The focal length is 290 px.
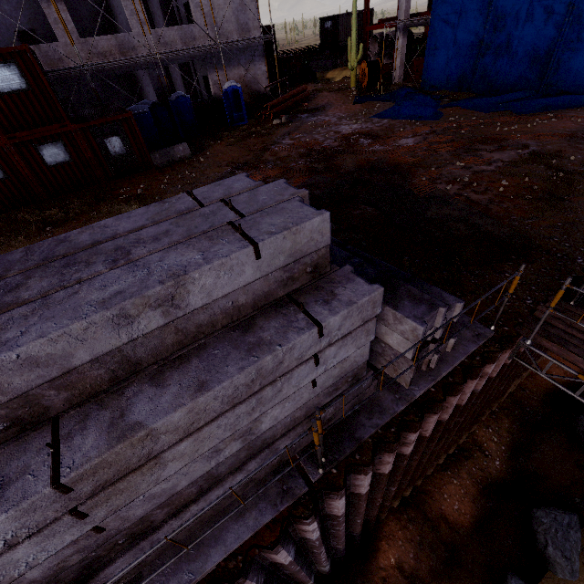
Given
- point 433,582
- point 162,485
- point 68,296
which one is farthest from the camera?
point 433,582

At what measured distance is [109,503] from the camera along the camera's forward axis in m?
2.43

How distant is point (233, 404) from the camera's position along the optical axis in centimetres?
272

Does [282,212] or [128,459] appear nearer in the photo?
[128,459]

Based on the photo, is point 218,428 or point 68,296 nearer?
point 68,296

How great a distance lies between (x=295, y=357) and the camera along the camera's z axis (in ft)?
9.46

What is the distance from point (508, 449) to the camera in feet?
30.1

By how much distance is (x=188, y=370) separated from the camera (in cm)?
265

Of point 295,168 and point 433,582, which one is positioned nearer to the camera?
point 433,582

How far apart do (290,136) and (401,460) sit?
16.6 metres

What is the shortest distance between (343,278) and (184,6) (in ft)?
88.3

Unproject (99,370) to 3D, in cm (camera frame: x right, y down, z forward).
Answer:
(-162, 66, 247)

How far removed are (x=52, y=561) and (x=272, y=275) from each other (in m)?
3.05

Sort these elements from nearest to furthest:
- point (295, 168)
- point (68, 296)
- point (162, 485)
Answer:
point (68, 296), point (162, 485), point (295, 168)

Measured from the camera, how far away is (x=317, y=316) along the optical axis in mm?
2953

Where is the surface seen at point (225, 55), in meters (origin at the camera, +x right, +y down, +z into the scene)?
(-4.65, -16.65, 20.53)

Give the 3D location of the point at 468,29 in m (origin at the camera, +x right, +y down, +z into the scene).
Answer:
(10.70, -15.89, 17.69)

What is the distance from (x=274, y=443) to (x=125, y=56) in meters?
23.8

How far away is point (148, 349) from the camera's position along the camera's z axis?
263 centimetres

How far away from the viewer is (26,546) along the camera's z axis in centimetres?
216

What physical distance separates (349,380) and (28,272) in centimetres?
371

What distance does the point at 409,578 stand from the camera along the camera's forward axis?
782cm

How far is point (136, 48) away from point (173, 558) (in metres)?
24.6
